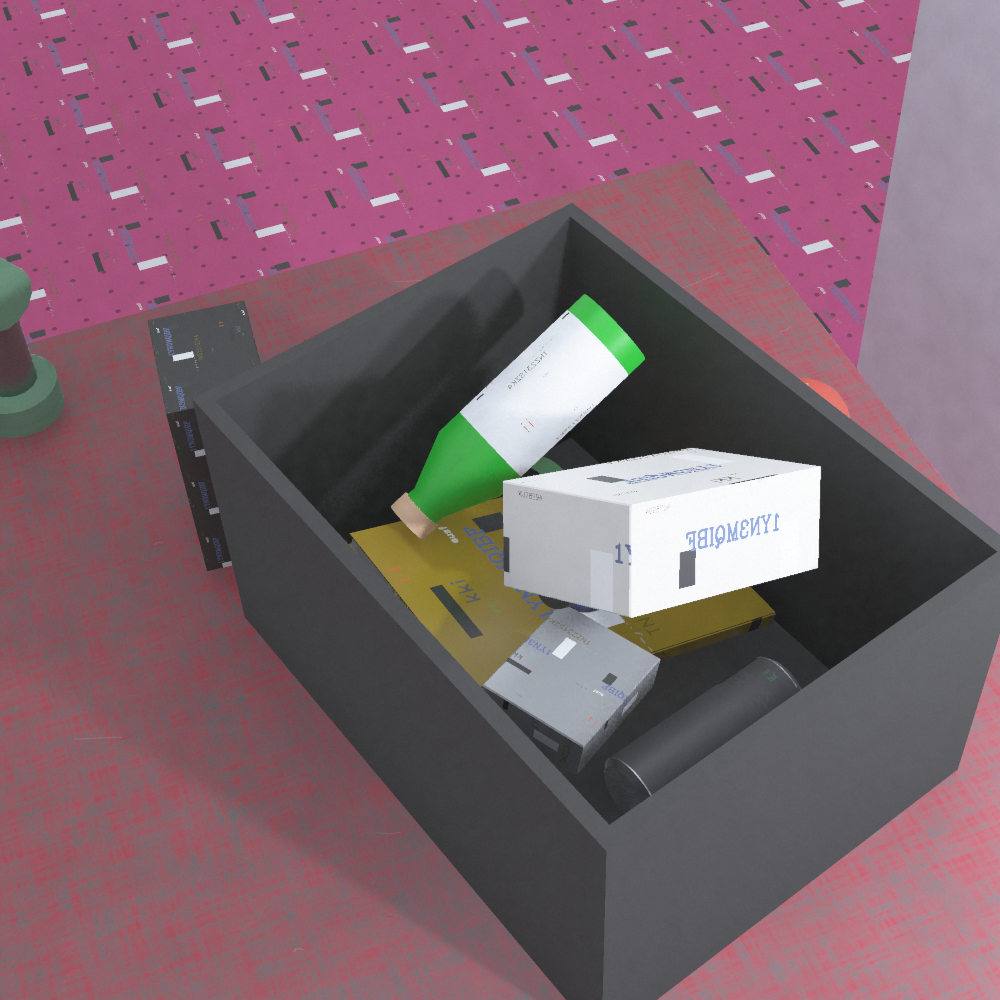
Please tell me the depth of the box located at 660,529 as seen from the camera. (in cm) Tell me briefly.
Around 87.8 cm.
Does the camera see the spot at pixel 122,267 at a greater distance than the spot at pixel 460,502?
Yes
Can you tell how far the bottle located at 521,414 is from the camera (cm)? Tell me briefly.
104.4 cm.
